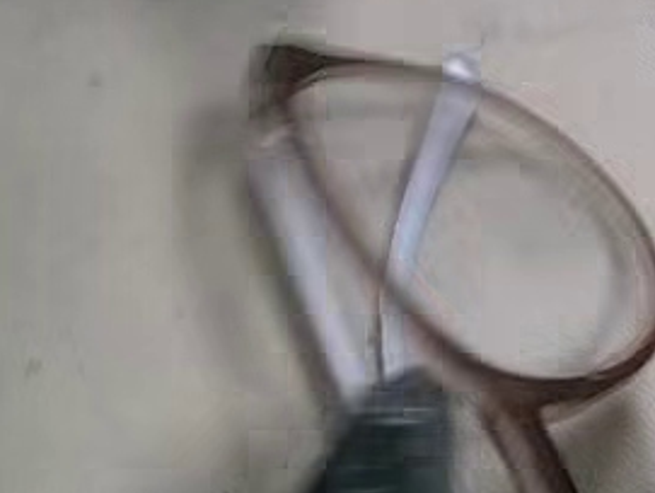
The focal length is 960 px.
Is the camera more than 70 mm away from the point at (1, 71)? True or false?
true

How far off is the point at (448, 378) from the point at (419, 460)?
42 mm

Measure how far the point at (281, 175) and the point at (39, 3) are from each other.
45 mm

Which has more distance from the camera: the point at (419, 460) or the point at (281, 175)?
the point at (281, 175)

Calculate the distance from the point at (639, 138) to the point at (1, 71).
90 mm

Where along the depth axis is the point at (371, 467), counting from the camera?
75 mm

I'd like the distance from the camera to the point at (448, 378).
117 mm

